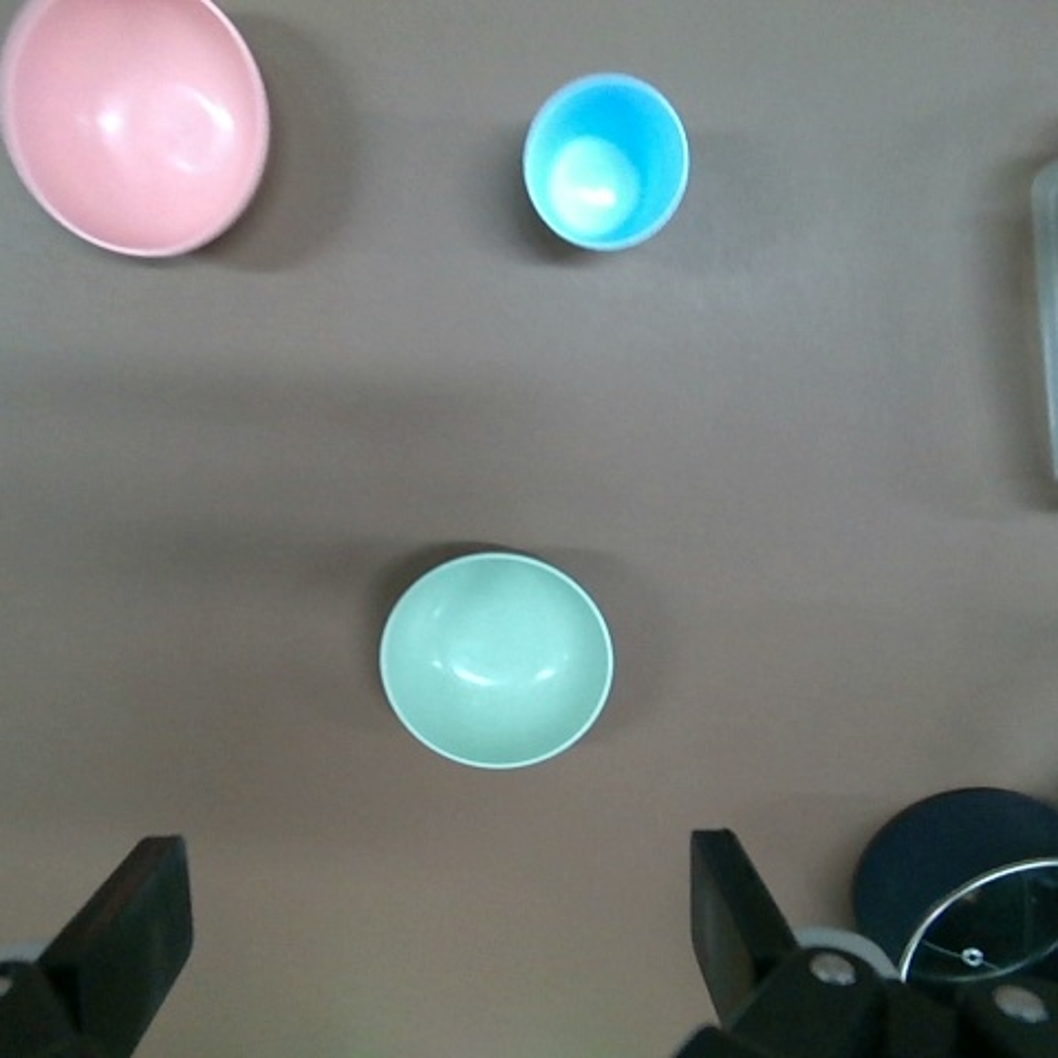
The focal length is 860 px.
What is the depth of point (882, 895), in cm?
53.7
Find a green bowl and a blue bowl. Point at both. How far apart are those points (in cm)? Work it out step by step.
Green bowl: at (497, 649), depth ≈ 54.2 cm
Blue bowl: at (605, 148), depth ≈ 45.9 cm
Difference in the image plane ≈ 28.7 cm
Depth difference = 54.2 - 45.9 = 8.3 cm
Total distance = √(difference in the image plane² + depth difference²) = √(28.7² + 8.3²) = 29.9 cm
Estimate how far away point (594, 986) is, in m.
0.610
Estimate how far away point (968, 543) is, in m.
0.517
